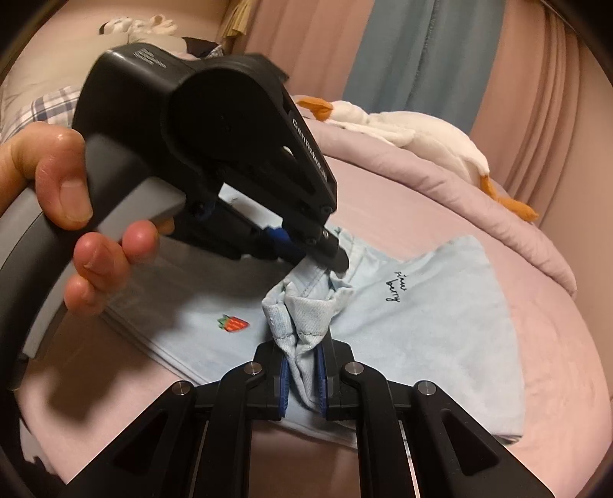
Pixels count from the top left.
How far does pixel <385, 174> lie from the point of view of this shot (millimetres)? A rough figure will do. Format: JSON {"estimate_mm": 506}
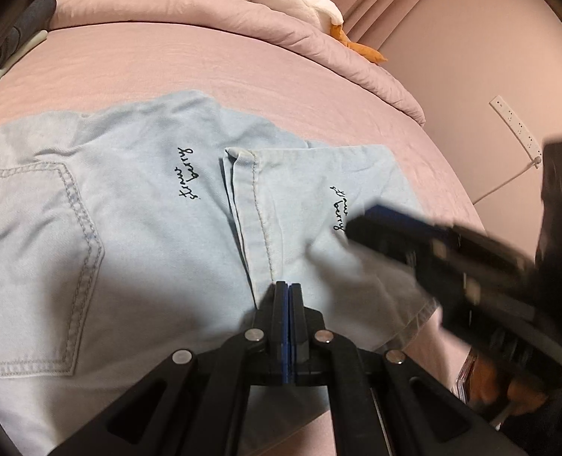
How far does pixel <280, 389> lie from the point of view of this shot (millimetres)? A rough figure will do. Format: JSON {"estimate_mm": 94}
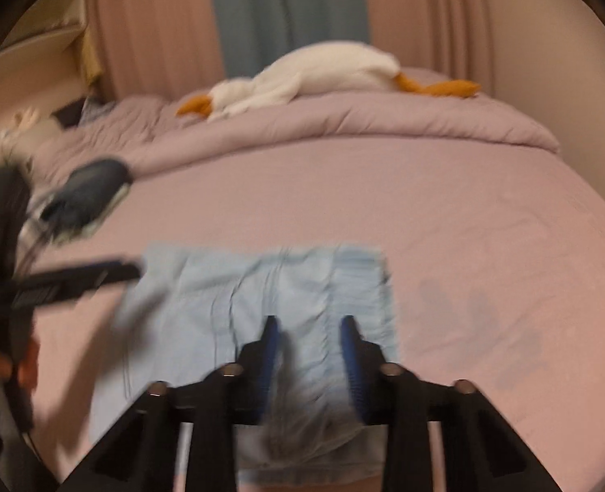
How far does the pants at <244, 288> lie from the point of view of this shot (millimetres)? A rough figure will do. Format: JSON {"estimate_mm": 173}
